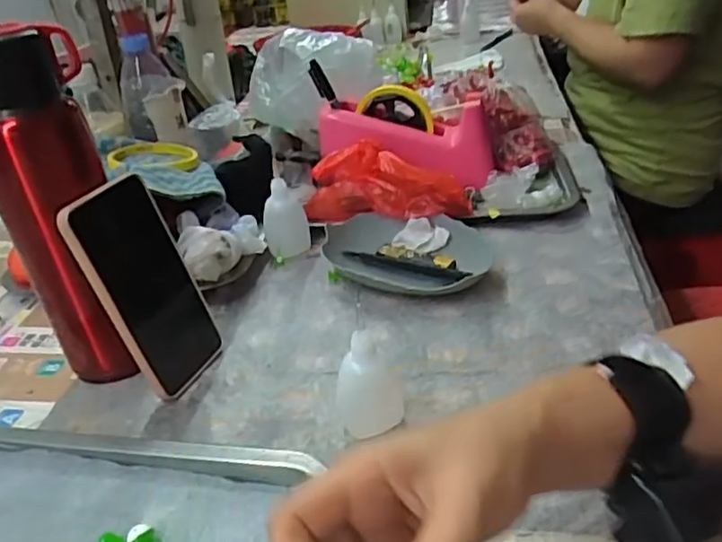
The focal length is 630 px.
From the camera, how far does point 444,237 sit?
60.6 cm

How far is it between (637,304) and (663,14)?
600 millimetres

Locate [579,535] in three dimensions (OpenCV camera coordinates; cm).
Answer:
(12.1, 14.7, 35.0)

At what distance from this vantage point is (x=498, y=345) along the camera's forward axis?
487 mm

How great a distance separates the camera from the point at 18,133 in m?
0.407

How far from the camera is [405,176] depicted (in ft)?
2.047

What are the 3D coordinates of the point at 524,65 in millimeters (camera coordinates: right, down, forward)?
(316, -396, 1215)

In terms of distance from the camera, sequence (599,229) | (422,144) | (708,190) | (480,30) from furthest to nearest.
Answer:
(480,30) > (708,190) > (422,144) > (599,229)

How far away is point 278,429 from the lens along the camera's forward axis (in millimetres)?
443

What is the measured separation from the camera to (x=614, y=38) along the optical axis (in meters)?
0.993

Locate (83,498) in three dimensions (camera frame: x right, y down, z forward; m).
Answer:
(-0.180, 0.148, 0.409)

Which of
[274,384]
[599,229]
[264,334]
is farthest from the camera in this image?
[599,229]

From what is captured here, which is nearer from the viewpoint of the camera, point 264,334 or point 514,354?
point 514,354

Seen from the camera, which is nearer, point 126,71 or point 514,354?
point 514,354

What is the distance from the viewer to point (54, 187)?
0.436 metres

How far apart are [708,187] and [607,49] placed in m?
0.324

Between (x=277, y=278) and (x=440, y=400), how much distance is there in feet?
0.773

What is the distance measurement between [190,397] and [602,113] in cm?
86.5

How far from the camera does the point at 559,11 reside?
3.472ft

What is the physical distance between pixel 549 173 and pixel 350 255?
255 mm

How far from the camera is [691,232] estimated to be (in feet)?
3.780

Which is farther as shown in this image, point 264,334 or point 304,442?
point 264,334

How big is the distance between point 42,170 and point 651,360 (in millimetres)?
396
